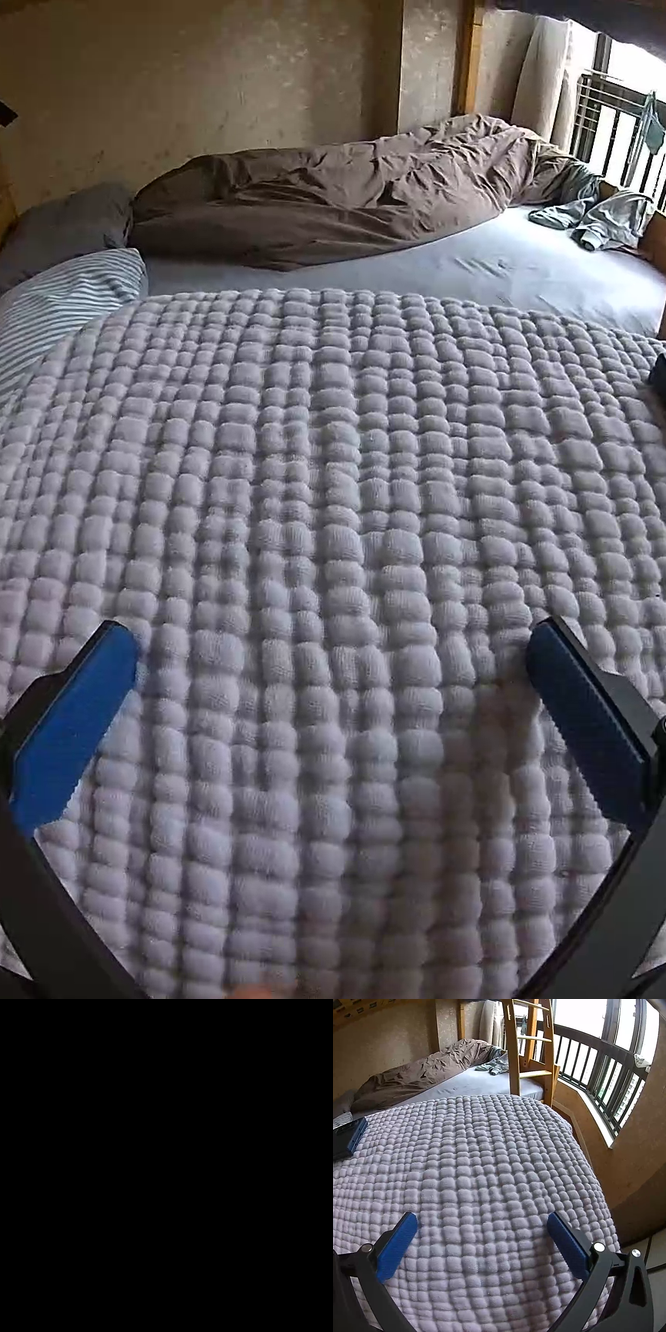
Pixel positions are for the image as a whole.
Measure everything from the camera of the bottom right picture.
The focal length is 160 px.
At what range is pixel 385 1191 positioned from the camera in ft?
0.370

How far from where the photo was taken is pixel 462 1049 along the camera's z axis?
143.0cm

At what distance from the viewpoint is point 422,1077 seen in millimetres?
1135

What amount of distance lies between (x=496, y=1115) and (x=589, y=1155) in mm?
1355

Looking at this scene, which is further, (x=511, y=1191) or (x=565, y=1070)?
(x=565, y=1070)

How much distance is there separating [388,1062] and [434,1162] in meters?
2.284

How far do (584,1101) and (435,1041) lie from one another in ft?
6.510

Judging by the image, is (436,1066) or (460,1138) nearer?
(460,1138)

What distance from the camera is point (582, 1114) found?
4.604 feet

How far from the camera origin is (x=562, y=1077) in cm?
161.3

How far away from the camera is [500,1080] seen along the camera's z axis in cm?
119.9

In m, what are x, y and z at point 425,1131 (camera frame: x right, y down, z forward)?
(-0.082, -0.039, 0.161)

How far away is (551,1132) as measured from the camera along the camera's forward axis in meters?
0.176

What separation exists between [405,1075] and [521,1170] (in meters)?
1.571

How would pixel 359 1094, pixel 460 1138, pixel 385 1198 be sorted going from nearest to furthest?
pixel 385 1198, pixel 460 1138, pixel 359 1094

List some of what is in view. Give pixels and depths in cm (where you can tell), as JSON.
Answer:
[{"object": "ladder", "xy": [533, 1045], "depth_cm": 108.2}, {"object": "duvet", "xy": [420, 1071], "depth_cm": 119.4}, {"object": "dark railing", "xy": [607, 1068]}, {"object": "box", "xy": [334, 1145]}, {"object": "garment", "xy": [494, 1067], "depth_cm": 130.3}, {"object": "striped pillow", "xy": [338, 1121]}]

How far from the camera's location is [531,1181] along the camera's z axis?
0.135 m

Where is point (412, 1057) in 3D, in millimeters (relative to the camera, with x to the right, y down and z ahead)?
(-1149, -1526, 1566)
